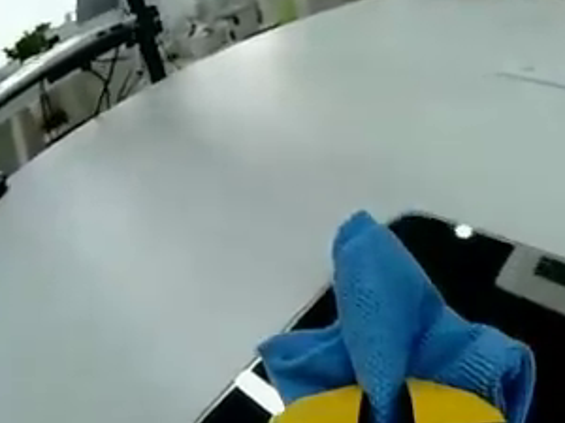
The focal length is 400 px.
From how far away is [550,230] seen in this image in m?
0.164

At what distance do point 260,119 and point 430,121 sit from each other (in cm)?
15.1

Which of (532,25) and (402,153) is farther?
(532,25)

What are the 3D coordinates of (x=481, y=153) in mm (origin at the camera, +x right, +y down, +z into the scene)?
(126, -38, 229)

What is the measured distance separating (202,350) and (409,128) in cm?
20.8

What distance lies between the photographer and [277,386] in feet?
0.421

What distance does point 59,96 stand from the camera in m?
3.307

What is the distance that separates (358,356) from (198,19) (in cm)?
424.8

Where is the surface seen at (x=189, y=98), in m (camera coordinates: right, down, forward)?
(-0.118, -0.135, 0.464)

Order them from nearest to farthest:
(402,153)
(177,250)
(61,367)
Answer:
(61,367), (177,250), (402,153)

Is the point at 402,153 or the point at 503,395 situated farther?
the point at 402,153

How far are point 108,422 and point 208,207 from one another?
148 millimetres

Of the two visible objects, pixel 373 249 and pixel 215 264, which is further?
pixel 215 264

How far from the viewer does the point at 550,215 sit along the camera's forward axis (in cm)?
17.1

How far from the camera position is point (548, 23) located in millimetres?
466

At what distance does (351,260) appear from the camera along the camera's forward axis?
0.135 meters

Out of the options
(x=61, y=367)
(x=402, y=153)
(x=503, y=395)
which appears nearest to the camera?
(x=503, y=395)

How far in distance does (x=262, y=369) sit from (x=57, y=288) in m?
0.169

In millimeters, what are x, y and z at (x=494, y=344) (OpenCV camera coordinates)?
(63, 41, 103)

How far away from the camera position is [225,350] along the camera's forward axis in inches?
6.49

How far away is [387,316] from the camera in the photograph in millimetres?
116

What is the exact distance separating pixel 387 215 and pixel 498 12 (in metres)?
0.577

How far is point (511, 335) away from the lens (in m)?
0.125
